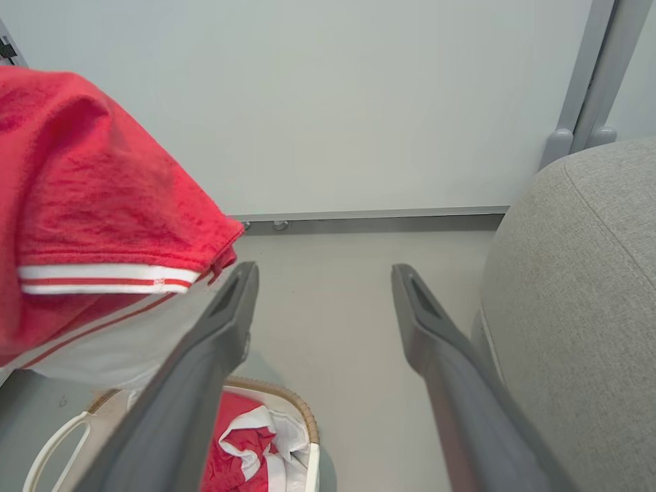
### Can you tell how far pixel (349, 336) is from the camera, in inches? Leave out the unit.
23.7

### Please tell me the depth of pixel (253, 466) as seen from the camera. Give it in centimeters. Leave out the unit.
37.9

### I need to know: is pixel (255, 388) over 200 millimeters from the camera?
yes

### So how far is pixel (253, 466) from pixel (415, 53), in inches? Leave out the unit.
24.3

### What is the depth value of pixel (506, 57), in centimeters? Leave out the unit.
52.0

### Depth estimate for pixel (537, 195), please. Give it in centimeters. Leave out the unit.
35.9

